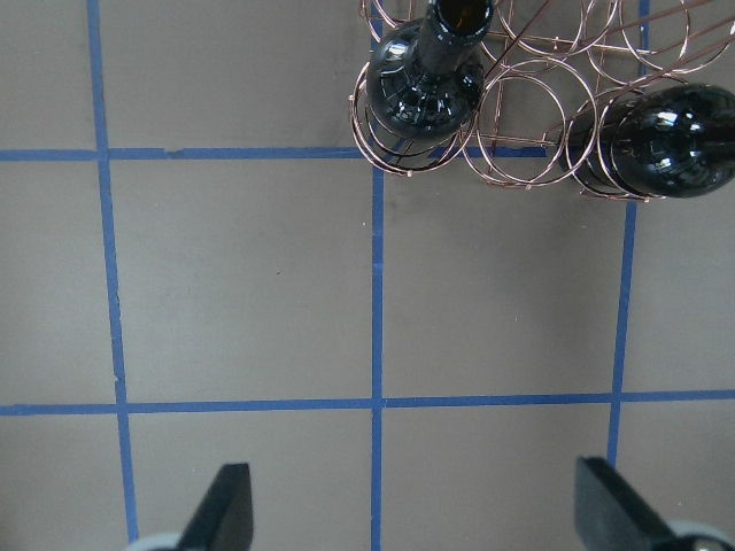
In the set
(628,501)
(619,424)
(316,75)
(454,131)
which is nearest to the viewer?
(628,501)

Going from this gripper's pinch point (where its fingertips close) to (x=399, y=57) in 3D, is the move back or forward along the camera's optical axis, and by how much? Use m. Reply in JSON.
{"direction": "forward", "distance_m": 0.138}

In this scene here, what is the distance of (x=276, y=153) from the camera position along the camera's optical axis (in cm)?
47.6

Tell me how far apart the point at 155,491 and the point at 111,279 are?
21.6cm

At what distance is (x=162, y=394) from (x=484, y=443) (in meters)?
0.318

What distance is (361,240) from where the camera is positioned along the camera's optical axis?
492 mm

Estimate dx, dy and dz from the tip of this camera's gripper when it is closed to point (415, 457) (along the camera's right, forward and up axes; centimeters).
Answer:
(3.0, 37.1, -12.5)

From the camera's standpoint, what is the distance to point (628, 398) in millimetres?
529

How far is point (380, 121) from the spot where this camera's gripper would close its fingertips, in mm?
229

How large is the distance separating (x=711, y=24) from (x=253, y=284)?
1.570 feet

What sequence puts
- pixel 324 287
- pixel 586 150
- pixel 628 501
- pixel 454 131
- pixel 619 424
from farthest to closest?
pixel 619 424
pixel 324 287
pixel 586 150
pixel 454 131
pixel 628 501

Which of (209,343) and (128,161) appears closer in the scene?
(128,161)

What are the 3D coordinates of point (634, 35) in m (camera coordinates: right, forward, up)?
(0.233, 0.473, 0.213)

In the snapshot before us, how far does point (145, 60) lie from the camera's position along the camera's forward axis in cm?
45.9

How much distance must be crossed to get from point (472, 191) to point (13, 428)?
49.4cm

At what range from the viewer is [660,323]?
1.696 ft

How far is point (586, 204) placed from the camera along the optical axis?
0.495 metres

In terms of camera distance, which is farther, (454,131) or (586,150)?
(586,150)

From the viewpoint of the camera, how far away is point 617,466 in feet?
1.775

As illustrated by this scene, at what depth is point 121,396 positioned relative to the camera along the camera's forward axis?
50.7 centimetres

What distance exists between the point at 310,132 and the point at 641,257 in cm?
33.2

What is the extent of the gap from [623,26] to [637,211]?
0.165 m

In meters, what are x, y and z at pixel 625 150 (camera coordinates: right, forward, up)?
(0.167, 0.353, 0.081)

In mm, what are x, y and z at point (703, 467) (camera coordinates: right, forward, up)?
(340, 545, -202)

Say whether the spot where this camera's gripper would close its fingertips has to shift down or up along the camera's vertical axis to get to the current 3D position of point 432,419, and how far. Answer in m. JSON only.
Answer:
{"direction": "down", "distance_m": 0.086}

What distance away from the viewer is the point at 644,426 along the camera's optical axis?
21.05 inches

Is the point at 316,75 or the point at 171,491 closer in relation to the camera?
the point at 316,75
